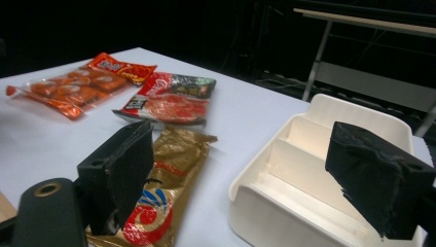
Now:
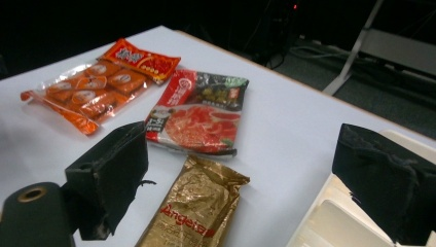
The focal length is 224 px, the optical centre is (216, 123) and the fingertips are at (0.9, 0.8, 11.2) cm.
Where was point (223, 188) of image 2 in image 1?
[195, 147]
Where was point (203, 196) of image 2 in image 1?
[178, 151]
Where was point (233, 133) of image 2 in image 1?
[203, 111]
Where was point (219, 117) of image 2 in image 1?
[191, 102]
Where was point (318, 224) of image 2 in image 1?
[274, 167]
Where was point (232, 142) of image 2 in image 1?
[202, 117]
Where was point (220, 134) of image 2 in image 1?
[192, 111]
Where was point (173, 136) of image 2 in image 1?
[151, 112]
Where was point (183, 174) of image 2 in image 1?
[161, 138]
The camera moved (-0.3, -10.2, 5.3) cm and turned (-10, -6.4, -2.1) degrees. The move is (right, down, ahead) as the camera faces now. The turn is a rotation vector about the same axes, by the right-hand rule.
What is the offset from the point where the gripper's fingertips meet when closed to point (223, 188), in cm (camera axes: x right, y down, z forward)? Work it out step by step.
Same point in image 1: (195, 147)
Lens distortion: small
Corrected for the turn = (195, 147) rotated by (10, 6.4, 2.1) degrees = (220, 107)
Disparity in y = 107 - 188 = -81 px
Pixels from centre = 107 - 123 = -16 px
Depth = (focal length * move down - pixels from centre * move ahead) / disparity = (224 * (-10.2) - (-16) * 5.3) / (-81) = (-2284.8 - (-84.8)) / (-81) = -2200 / (-81) = 27.2 cm
Right of the camera = (x - centre x) * depth / focal length = (223 - 216) * 27.2 / 224 = 0.8 cm
Down from the camera = (y - centre y) * depth / focal length = (188 - 123) * 27.2 / 224 = 7.9 cm
Offset = (right, down, depth) - fingertips = (0.8, 7.9, 27.2) - (0.9, 0.8, 11.2) = (-0.1, 7.1, 16.0) cm
If I closed now, would that point be between the fingertips? no
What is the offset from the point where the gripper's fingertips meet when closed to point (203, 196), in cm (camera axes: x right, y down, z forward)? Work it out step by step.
Same point in image 1: (178, 151)
Lens distortion: small
Corrected for the turn = (178, 151) rotated by (10, 6.4, 2.1) degrees = (203, 111)
Disparity in y = 111 - 196 = -85 px
Pixels from centre = 111 - 123 = -12 px
Depth = (focal length * move down - pixels from centre * move ahead) / disparity = (224 * (-10.2) - (-12) * 5.3) / (-85) = (-2284.8 - (-63.6)) / (-85) = -2221.2 / (-85) = 26.1 cm
Right of the camera = (x - centre x) * depth / focal length = (203 - 216) * 26.1 / 224 = -1.5 cm
Down from the camera = (y - centre y) * depth / focal length = (196 - 123) * 26.1 / 224 = 8.5 cm
Offset = (right, down, depth) - fingertips = (-1.5, 8.5, 26.1) - (0.9, 0.8, 11.2) = (-2.4, 7.7, 14.9) cm
If I closed now, would that point be between the fingertips? no
